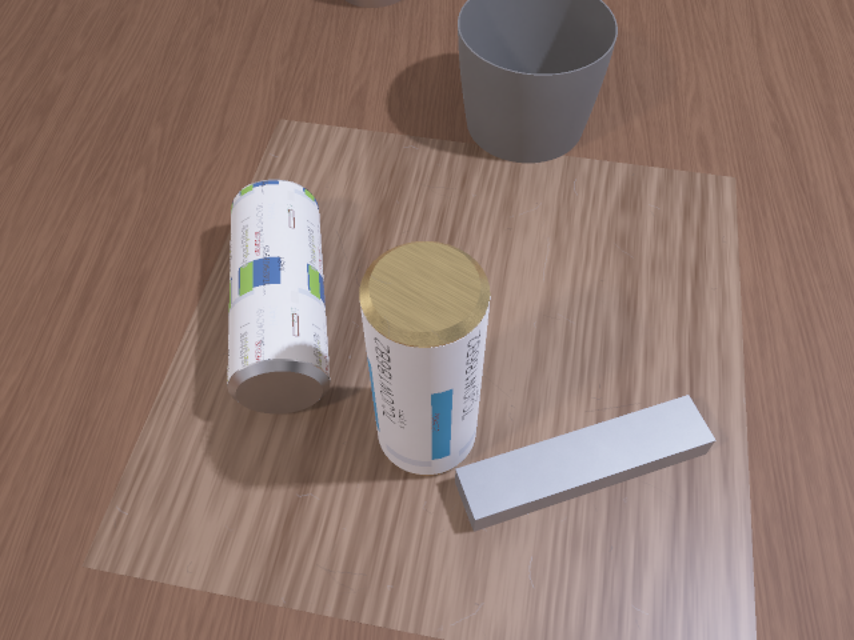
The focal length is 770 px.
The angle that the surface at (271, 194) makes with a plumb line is 86 degrees.
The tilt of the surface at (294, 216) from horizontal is 32 degrees.
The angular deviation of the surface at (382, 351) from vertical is 0 degrees.
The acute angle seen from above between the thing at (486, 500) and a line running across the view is 19 degrees.
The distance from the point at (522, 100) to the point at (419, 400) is 236 mm.
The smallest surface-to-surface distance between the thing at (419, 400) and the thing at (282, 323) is 28 mm.
